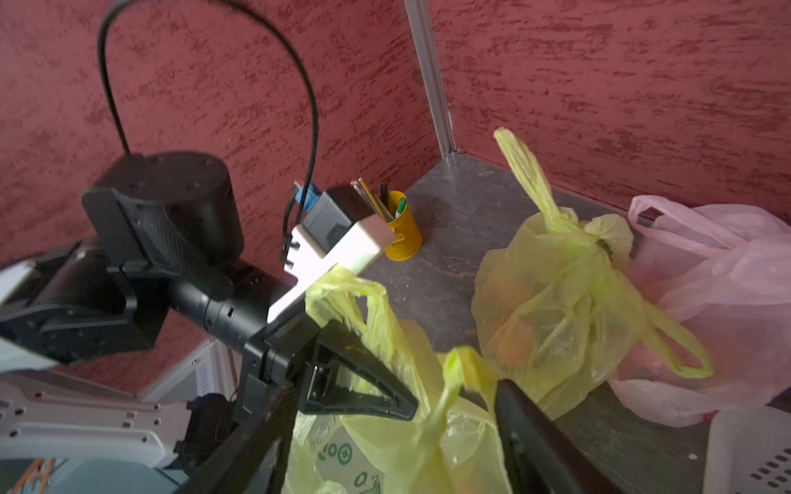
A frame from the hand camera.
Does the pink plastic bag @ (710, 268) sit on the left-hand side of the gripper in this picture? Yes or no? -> no
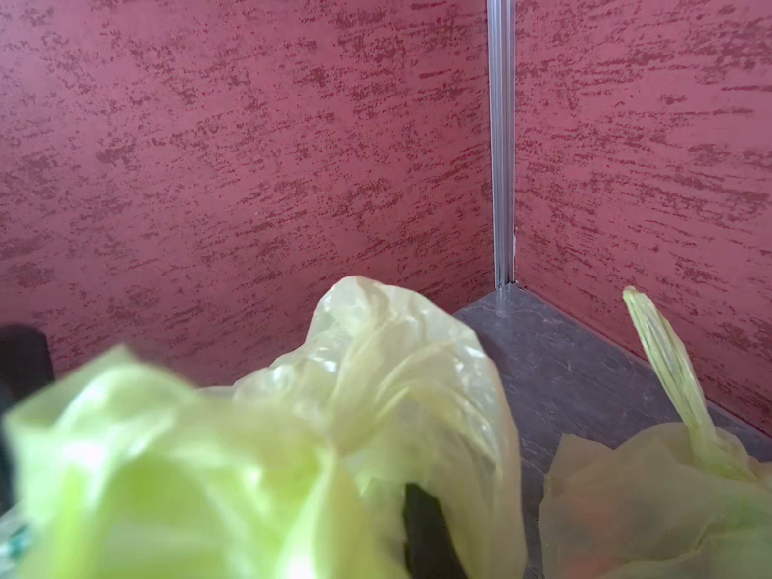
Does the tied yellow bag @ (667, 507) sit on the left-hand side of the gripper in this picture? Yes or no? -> no
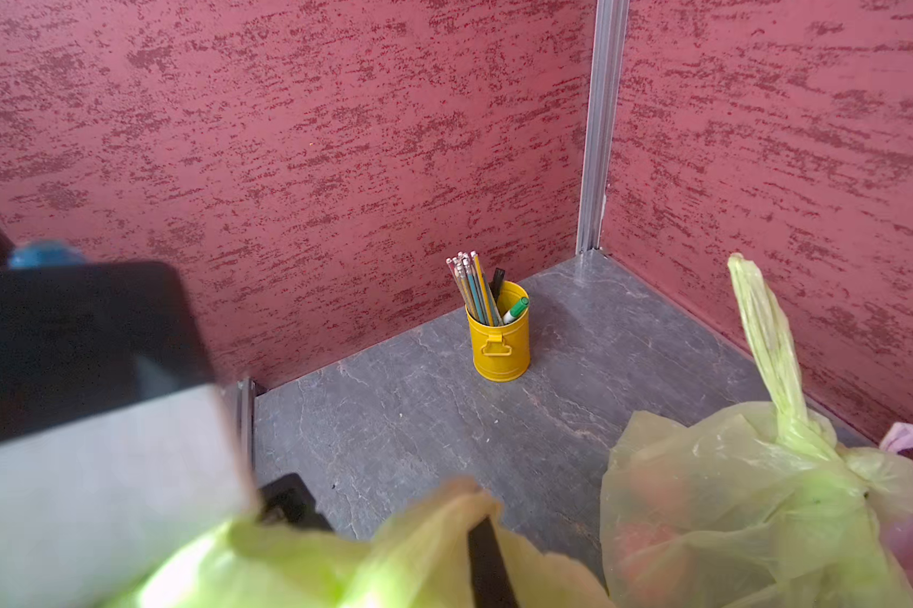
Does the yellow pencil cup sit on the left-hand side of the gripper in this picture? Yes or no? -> no
